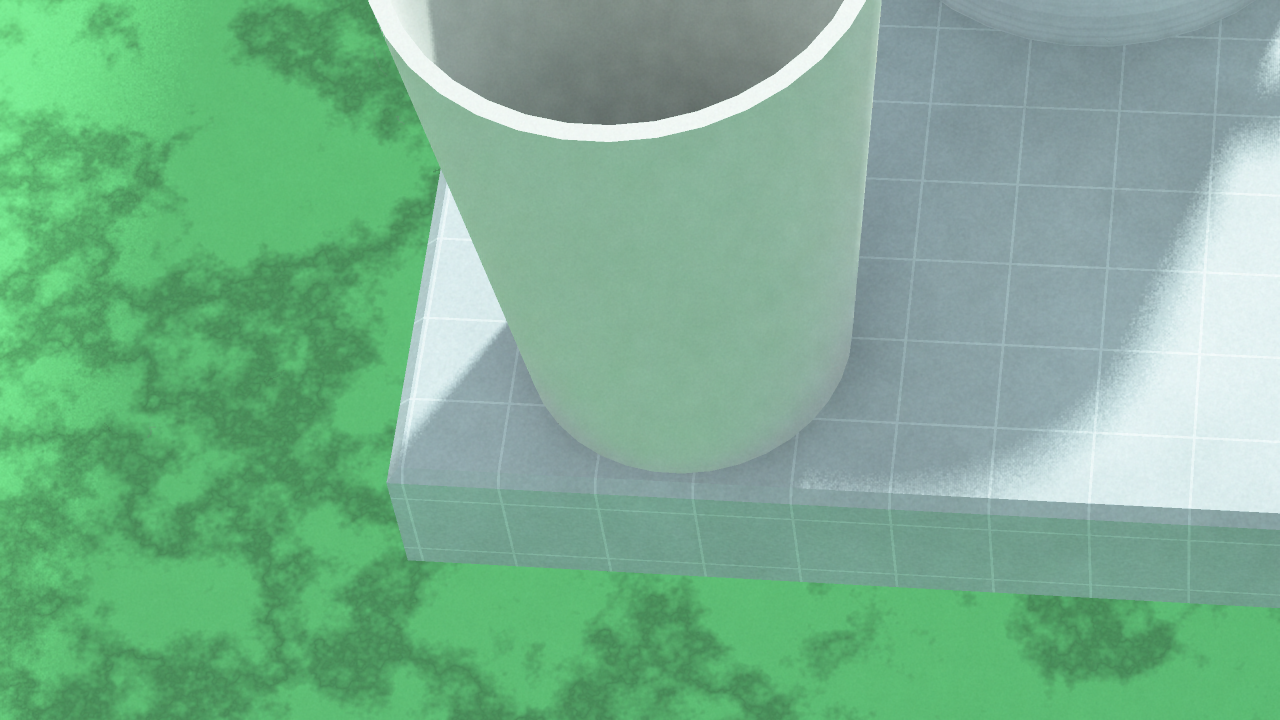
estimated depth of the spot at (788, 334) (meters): 0.73
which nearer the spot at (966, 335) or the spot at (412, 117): spot at (966, 335)
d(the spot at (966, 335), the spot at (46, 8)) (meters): 1.08
